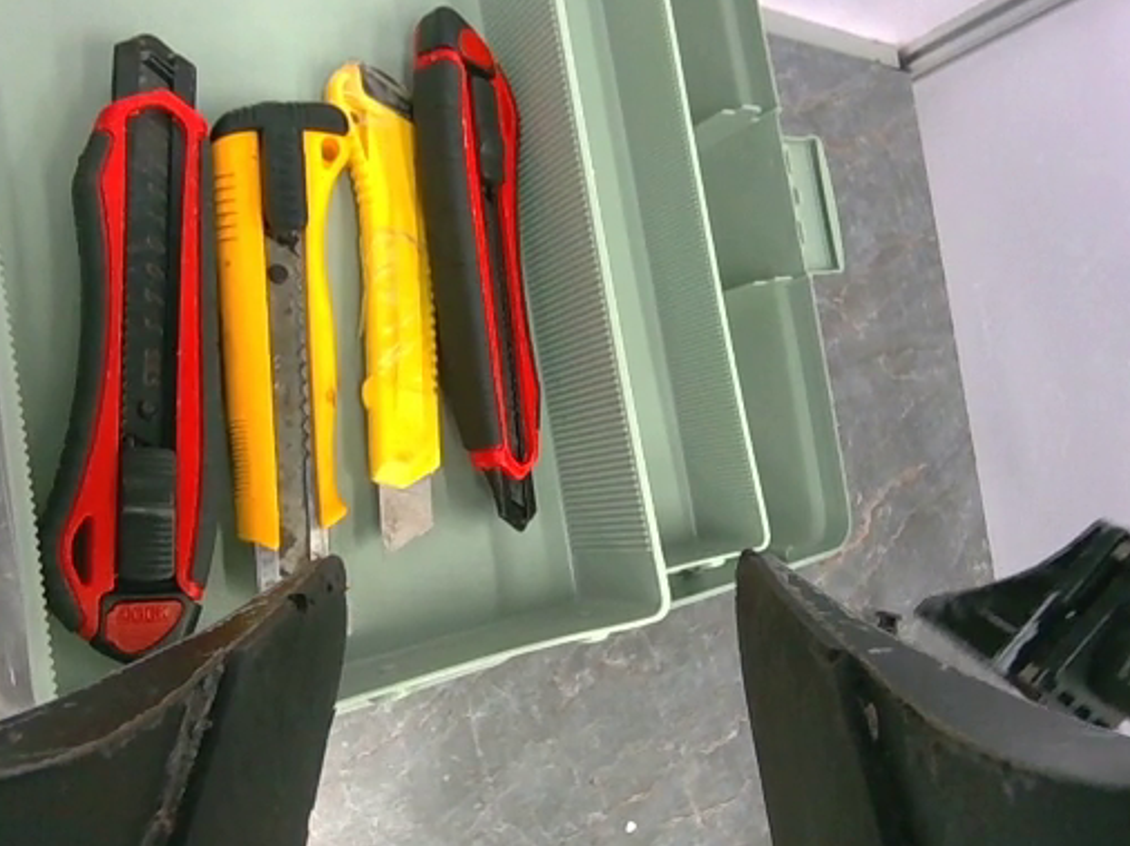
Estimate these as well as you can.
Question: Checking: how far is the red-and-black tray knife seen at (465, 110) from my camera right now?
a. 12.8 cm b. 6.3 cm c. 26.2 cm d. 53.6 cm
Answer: c.

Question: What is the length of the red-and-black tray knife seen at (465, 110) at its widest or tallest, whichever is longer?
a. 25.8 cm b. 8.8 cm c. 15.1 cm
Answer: c.

